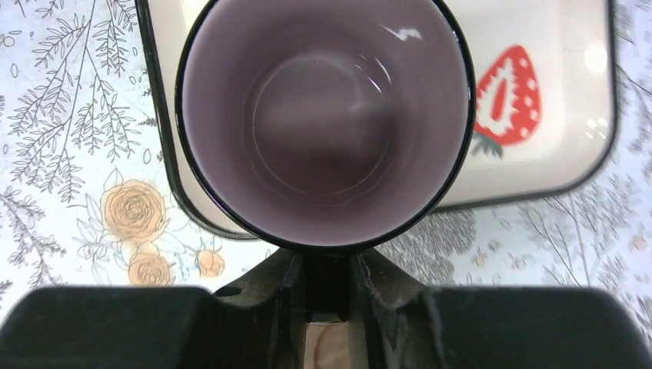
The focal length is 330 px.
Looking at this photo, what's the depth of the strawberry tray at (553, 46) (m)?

0.202 meters

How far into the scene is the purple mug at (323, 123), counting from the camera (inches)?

5.5 inches

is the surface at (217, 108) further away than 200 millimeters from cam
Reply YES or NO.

NO

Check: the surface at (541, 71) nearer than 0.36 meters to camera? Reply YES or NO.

YES

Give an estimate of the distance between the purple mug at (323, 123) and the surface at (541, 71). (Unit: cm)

15.5 centimeters

